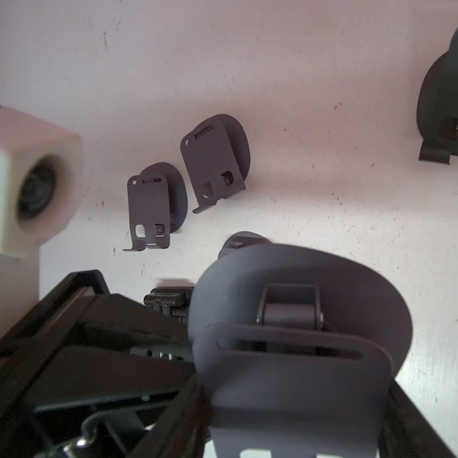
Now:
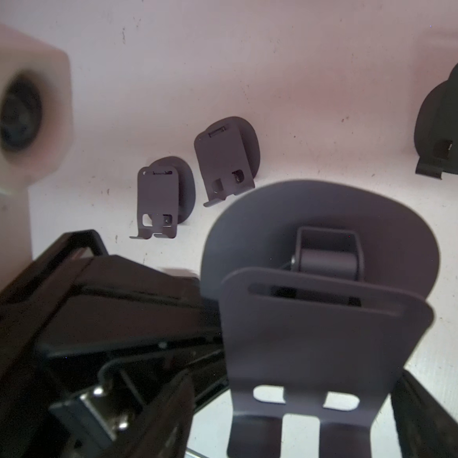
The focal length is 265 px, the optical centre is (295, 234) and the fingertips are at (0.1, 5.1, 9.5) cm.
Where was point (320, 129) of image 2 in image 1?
[311, 119]
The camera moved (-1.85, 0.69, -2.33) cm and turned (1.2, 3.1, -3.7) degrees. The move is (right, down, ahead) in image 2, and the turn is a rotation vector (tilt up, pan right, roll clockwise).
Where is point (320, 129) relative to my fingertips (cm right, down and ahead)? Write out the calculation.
Match in image 1: (311, 119)
Lens distortion: small
Corrected for the turn = (311, 119) rotated by (-1.2, -3.1, 3.7) degrees = (304, 127)
Disparity in x = 304 - 320 = -16 px
Pixels from centre = 304 - 295 = 9 px
Depth = (focal length * move right - pixels from centre * move ahead) / disparity = (265 * (-1.85) - 9 * (-2.33)) / (-16) = (-490.25 - (-20.97)) / (-16) = -469.28 / (-16) = 29.3 cm
Right of the camera: about 2.8 cm
Down from the camera: about -10.9 cm
Offset = (right, down, depth) - fingertips = (2.8, -10.9, 29.3) - (0.1, 5.1, 9.5) = (2.7, -16.0, 19.8) cm
Between the fingers? no
